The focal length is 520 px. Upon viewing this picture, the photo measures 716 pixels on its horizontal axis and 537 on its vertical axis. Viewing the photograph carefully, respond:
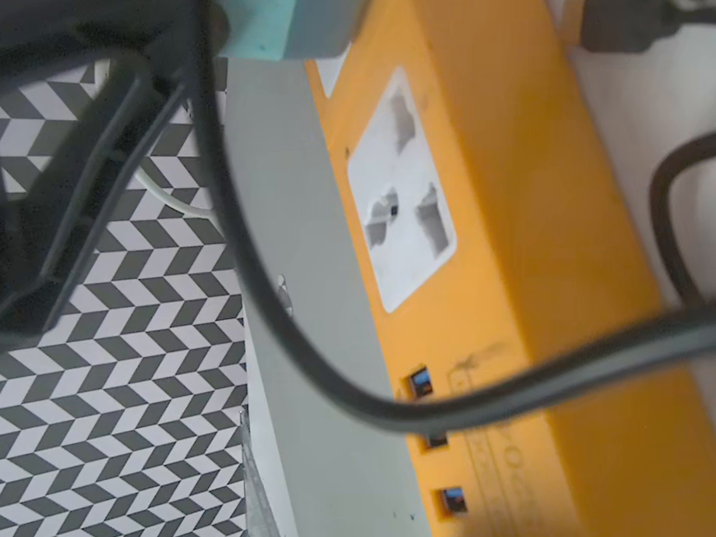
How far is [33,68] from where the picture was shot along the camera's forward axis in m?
0.086

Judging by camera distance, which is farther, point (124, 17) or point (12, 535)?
point (12, 535)

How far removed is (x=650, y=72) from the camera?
0.257 feet

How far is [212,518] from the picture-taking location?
64.9 centimetres

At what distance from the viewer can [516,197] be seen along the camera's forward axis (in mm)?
79

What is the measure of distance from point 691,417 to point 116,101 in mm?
107

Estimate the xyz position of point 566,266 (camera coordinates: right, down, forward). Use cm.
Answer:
(3.2, 0.0, 7.7)

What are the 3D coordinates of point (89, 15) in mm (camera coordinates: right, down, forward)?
(-40, -36, 83)

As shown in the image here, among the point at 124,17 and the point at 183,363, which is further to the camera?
the point at 183,363

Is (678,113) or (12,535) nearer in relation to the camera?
(678,113)

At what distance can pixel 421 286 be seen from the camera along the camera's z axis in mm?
93

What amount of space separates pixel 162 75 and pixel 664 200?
86mm

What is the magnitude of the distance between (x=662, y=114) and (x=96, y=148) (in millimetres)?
99

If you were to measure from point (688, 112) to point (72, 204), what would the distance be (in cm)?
11.1

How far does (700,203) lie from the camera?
7.3 cm

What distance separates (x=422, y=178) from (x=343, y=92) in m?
0.031

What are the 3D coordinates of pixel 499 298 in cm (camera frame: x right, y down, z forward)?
(2.1, 0.4, 7.6)

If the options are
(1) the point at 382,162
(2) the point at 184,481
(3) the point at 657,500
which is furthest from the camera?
(2) the point at 184,481

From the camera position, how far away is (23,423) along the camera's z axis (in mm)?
490

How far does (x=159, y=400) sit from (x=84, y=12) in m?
0.506

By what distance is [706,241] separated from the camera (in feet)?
0.240

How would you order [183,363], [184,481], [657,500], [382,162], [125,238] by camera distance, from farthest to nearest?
[184,481]
[183,363]
[125,238]
[382,162]
[657,500]

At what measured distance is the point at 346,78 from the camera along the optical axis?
0.350 feet
